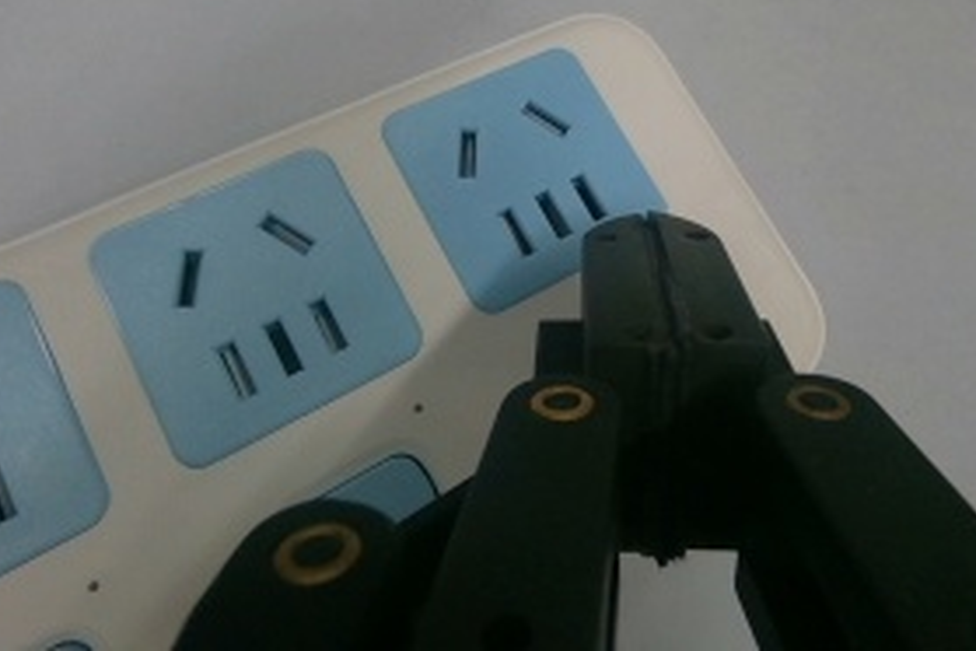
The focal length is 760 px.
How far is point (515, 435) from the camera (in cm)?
6.6
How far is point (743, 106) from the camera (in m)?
0.16
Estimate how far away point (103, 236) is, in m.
0.10
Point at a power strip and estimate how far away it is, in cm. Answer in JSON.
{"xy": [134, 379], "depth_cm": 9.8}
